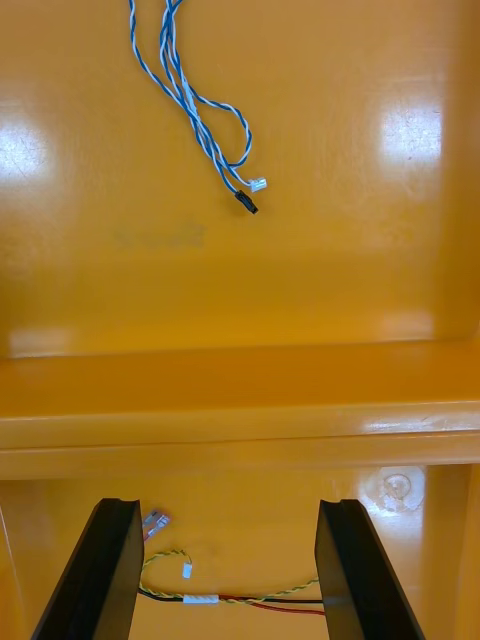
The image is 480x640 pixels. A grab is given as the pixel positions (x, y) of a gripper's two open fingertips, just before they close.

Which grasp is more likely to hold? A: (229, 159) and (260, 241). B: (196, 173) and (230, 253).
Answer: A

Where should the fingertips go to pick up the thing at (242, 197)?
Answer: [[225, 218], [266, 184]]

